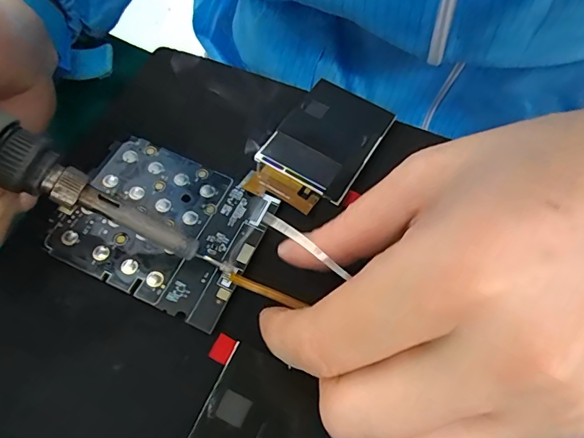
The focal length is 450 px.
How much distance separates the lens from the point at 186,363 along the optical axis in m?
0.153

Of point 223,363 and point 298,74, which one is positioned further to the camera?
point 298,74

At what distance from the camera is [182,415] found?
145 millimetres

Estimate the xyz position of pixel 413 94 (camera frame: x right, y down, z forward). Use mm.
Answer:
(81, -83, 303)

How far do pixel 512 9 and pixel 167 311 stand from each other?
18.8 cm

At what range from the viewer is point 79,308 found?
16.0 centimetres

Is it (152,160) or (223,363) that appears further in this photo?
(152,160)

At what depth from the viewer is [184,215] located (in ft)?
0.581

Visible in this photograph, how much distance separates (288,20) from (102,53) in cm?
12.5

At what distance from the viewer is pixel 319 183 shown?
192 mm

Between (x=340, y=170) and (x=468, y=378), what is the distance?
0.369 ft

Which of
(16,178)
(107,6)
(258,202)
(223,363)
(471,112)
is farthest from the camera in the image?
(471,112)

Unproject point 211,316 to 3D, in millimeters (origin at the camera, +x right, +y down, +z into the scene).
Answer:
(-29, 35, 160)

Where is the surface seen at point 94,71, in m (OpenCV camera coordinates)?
(-0.101, -0.075, 0.224)

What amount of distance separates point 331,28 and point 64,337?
243 mm

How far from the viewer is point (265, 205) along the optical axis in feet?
0.605

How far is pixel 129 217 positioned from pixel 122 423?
6.7 centimetres

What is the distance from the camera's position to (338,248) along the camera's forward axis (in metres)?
0.150

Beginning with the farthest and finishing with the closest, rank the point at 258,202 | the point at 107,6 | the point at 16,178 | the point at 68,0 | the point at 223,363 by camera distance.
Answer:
the point at 107,6, the point at 68,0, the point at 258,202, the point at 223,363, the point at 16,178

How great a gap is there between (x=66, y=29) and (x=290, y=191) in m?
0.140

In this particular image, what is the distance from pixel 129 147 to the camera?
0.188m

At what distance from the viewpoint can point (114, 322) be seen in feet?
0.520

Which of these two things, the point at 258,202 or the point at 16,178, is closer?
the point at 16,178
